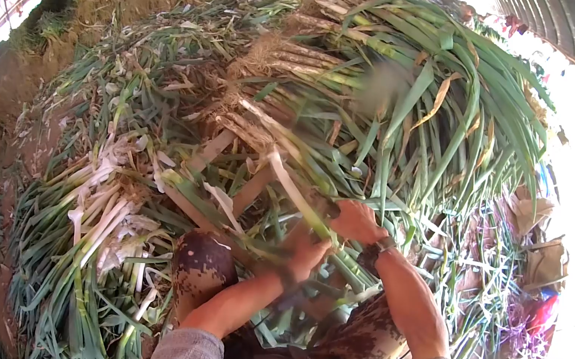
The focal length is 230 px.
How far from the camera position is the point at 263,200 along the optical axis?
0.922 metres

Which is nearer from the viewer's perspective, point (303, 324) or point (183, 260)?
point (183, 260)

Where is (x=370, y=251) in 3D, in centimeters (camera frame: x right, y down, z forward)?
(15.4, 13.3, 39.6)

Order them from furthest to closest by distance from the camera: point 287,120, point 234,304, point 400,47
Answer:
point 287,120 → point 400,47 → point 234,304

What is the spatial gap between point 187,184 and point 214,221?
13.1 cm

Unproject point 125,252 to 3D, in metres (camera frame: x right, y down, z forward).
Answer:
(-0.595, 0.255, 0.664)

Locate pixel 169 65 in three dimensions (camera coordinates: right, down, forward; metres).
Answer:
(-0.705, -0.697, 1.136)

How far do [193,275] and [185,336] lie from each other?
124 mm

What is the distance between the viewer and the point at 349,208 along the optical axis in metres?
0.485

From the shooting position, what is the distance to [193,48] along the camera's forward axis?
1197mm

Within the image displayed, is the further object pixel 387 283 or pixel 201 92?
pixel 201 92

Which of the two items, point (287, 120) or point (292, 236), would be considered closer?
point (292, 236)

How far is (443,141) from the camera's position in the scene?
0.502 metres

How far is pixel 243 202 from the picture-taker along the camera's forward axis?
0.594 m

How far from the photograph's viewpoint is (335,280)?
0.557m

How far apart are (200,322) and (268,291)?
0.149m

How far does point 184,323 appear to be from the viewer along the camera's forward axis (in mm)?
283

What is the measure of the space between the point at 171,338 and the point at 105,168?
0.785 m

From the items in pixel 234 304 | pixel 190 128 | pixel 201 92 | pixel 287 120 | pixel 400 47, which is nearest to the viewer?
pixel 234 304

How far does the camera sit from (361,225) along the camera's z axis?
1.431 ft

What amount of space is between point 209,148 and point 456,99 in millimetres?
660

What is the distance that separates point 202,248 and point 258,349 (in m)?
0.281

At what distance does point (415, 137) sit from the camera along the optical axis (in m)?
0.526
